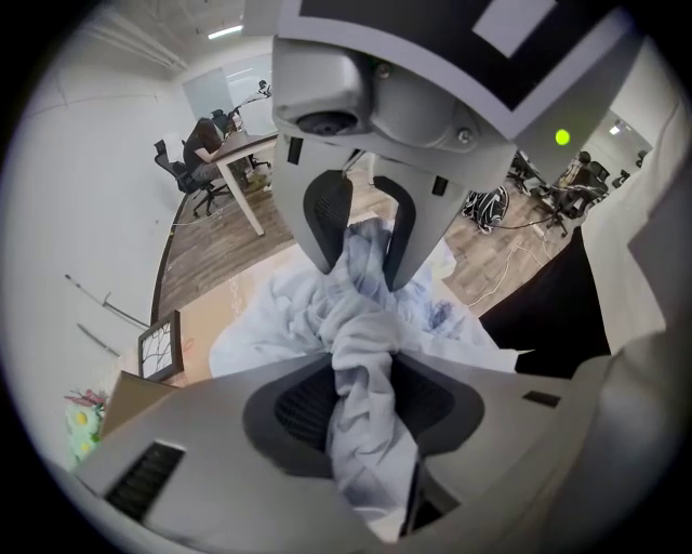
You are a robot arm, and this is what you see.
| depth at the spot at (270, 160) | 77.9 inches |
| depth reading for the spot at (321, 172) | 2.7 inches |
| camera depth of the spot at (318, 316) | 4.0 inches |
| the spot at (229, 293) behind the spot at (426, 189) (depth) | 6.3 inches |
| the spot at (468, 222) depth from viewpoint | 55.6 inches |
| sensor-to-spot at (233, 182) distance | 31.9 inches |
| the spot at (321, 172) → the spot at (233, 182) length | 46.8 inches |
